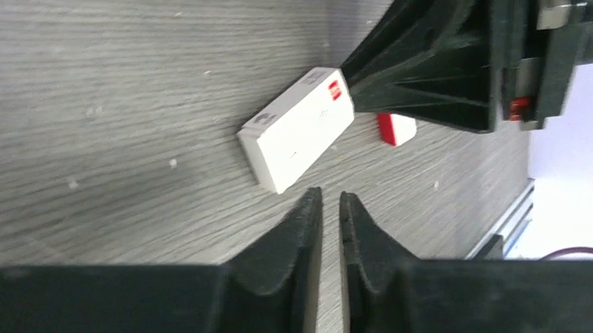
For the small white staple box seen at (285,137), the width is 0.033 metres.
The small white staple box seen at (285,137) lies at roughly 0.182 metres from the camera.
